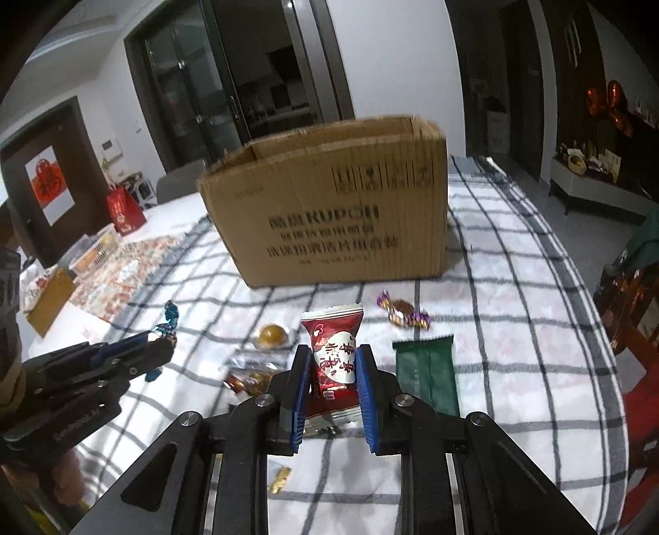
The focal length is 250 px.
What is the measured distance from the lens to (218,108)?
130.4 cm

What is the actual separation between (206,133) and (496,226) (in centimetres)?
190.9

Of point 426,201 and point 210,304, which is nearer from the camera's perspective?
point 426,201

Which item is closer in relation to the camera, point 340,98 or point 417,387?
point 417,387

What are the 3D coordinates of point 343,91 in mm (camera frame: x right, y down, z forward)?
(53, -1007, 1051)

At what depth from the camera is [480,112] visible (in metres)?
2.304

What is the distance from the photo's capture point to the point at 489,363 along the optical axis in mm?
175

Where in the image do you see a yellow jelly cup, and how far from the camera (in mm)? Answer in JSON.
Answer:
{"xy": [272, 336], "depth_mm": 233}

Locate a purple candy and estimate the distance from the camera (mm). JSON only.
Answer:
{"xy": [404, 313], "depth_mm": 220}

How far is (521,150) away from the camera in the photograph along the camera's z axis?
205.5cm

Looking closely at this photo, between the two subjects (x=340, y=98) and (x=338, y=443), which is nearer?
(x=338, y=443)

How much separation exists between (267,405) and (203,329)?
24.7 cm

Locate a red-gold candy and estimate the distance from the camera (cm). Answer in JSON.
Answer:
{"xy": [249, 381], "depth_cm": 19.4}

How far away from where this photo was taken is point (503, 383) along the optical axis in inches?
6.25

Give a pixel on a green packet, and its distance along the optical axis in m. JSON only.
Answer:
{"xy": [428, 375], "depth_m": 0.176}

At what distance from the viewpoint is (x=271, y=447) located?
0.061m

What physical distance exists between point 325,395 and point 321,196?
158 mm

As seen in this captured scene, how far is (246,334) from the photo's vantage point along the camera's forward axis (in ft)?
0.844

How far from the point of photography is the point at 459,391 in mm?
167

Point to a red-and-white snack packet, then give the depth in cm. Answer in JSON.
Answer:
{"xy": [334, 350], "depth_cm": 11.8}

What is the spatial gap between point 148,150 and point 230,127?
2.711 feet

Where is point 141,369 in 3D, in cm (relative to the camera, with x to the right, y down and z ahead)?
(-12.1, 5.4, 11.9)
